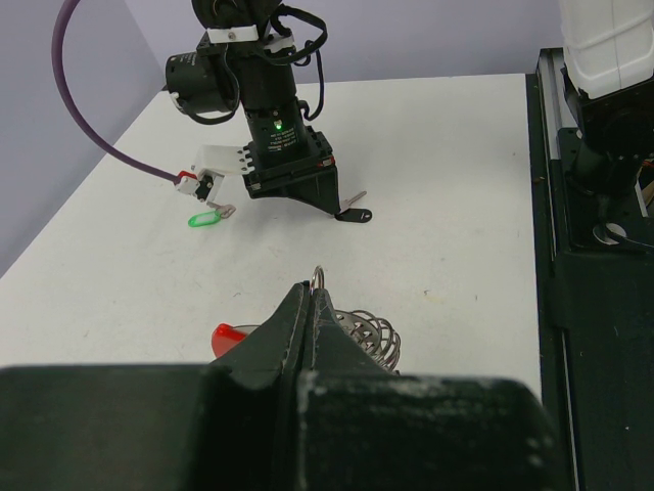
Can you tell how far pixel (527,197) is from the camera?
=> about 474 millimetres
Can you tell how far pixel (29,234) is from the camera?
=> about 634 millimetres
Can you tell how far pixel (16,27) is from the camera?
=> about 583 millimetres
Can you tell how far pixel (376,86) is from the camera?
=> about 688 millimetres
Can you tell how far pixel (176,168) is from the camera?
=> about 658 millimetres
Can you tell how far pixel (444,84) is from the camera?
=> about 652 millimetres
